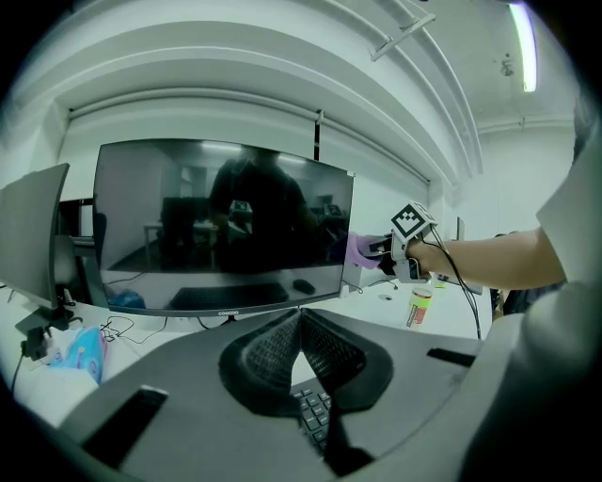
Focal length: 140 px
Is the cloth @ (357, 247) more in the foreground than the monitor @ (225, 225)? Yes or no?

no

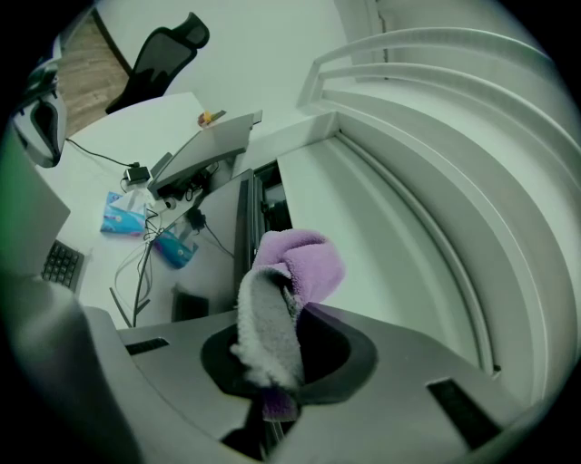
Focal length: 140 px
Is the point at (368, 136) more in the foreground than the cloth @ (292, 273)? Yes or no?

no

